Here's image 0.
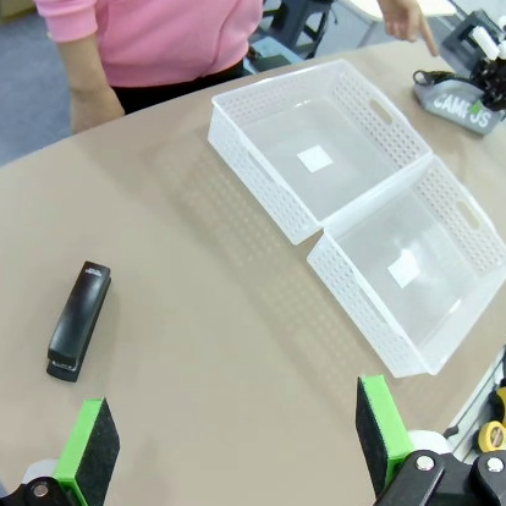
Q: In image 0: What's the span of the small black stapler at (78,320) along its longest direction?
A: 12.2 centimeters
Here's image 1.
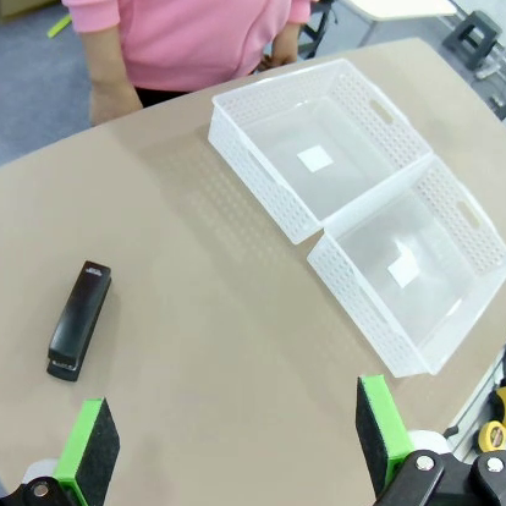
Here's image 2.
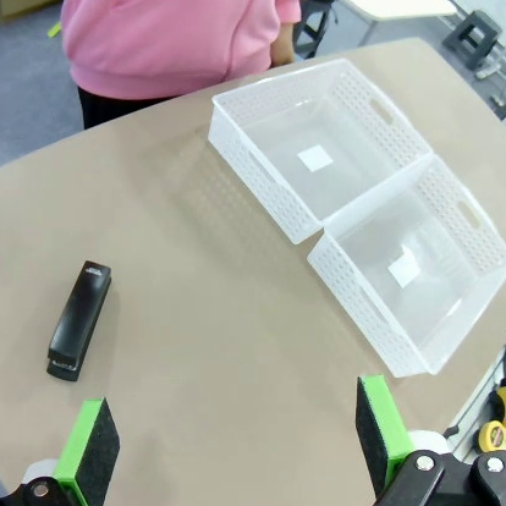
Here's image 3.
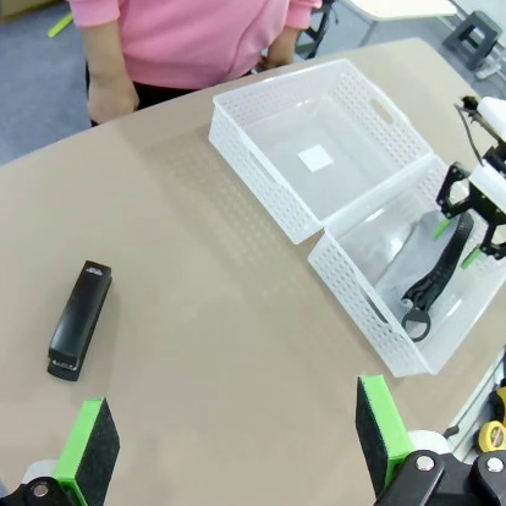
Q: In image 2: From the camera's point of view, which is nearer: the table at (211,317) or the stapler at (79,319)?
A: the stapler
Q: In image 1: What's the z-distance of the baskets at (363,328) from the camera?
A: 52.0 centimeters
